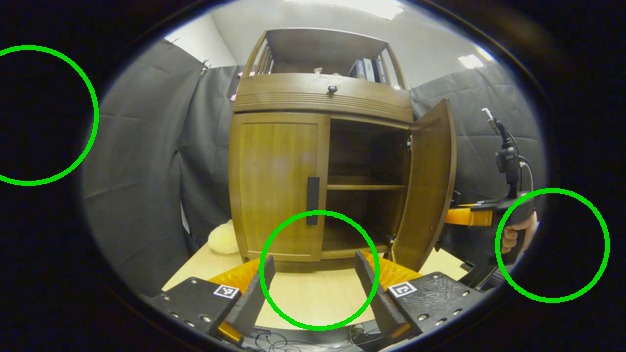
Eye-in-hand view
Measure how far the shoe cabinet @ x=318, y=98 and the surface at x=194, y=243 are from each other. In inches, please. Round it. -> 54
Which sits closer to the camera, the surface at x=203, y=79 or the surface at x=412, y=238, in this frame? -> surface at x=412, y=238
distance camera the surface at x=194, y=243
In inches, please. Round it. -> 34
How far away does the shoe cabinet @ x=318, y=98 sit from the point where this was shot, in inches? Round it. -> 16
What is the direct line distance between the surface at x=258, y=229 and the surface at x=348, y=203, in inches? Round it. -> 22
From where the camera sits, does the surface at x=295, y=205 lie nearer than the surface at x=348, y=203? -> Yes
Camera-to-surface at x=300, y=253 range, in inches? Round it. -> 19
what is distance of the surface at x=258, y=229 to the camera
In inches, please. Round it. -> 18
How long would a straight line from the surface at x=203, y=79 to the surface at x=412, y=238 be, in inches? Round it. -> 72
